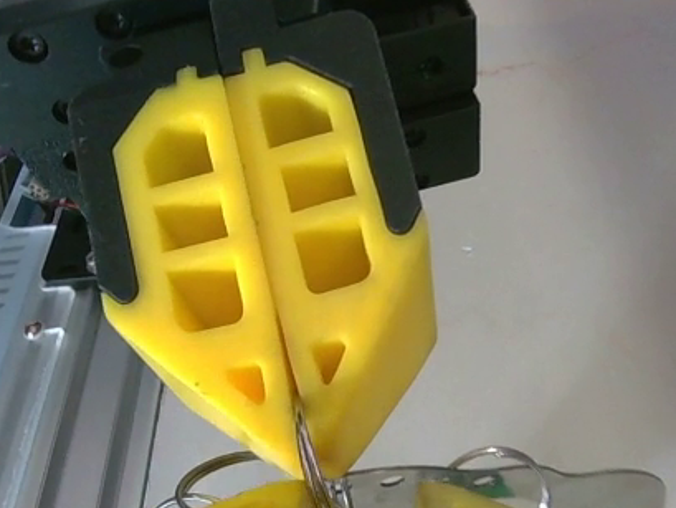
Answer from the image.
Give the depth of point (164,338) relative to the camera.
Approximately 9.5 centimetres.
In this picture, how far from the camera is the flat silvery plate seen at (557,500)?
It's about 27.0 centimetres away.
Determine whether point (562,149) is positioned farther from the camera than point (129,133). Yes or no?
Yes
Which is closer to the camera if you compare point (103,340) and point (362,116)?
The nearer one is point (362,116).
